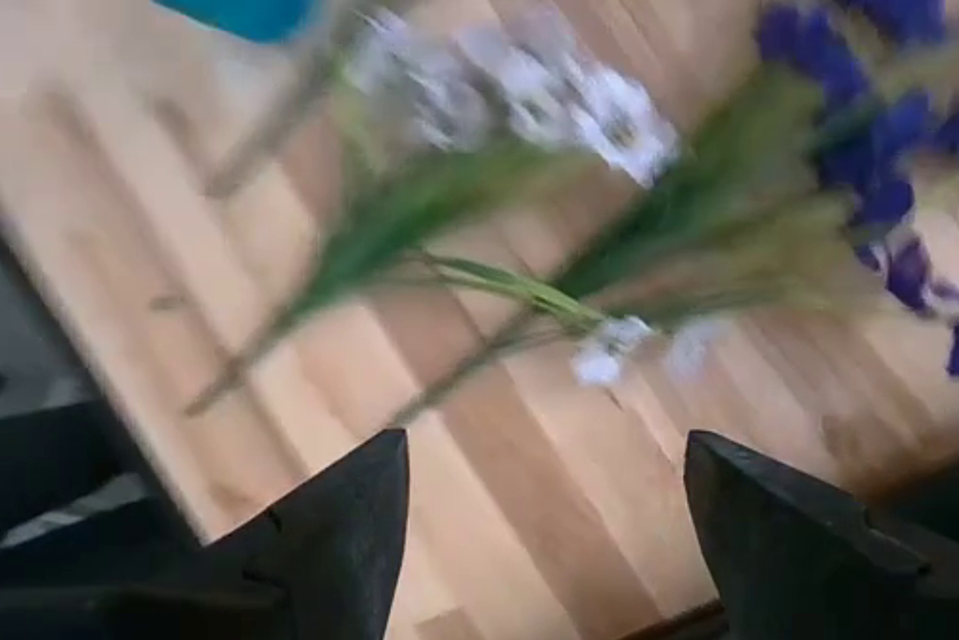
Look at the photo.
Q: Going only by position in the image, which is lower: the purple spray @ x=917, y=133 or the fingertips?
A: The fingertips.
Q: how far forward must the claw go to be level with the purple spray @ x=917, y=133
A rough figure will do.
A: 12 cm.
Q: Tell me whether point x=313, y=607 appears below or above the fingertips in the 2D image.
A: Below.
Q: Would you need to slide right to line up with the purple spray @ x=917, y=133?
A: Yes.
